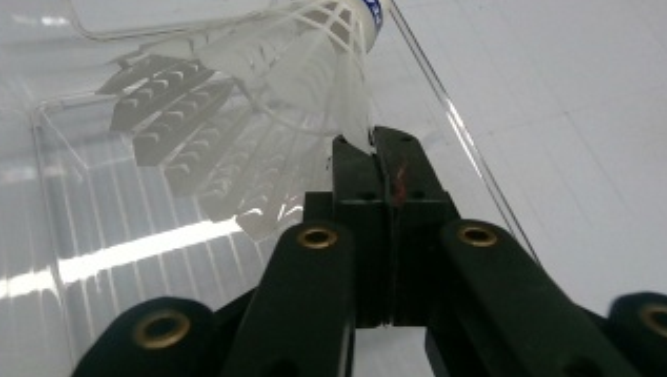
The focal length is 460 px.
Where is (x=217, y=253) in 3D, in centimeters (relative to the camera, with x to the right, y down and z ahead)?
(-5.1, 2.9, 20.5)

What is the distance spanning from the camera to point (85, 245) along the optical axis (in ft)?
0.645

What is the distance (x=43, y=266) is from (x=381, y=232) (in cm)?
16.7

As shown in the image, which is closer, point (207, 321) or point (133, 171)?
point (207, 321)

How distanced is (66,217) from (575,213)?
25.7cm

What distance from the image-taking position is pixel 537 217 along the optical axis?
245mm

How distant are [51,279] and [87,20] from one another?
140 mm

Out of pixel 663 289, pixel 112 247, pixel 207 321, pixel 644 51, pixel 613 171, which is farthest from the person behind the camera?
pixel 644 51

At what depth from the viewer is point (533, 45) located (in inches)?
12.05

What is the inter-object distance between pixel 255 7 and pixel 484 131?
0.504 feet

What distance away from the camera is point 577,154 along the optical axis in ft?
0.889

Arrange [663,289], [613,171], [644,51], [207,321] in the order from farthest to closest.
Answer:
[644,51] → [613,171] → [663,289] → [207,321]

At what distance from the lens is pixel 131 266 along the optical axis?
0.196m

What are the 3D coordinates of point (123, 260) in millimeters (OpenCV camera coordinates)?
(-90, 31, 197)

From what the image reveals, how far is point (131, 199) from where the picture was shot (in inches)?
8.24

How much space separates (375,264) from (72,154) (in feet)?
0.601

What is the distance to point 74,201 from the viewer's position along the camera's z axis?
0.204 meters

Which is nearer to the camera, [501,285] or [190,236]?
[501,285]

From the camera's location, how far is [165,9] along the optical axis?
26.0 cm

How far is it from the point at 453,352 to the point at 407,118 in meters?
0.195

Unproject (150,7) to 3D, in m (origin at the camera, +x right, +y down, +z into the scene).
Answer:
(-0.102, -0.101, 0.258)

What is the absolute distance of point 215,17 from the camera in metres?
0.263

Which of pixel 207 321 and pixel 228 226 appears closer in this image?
pixel 207 321
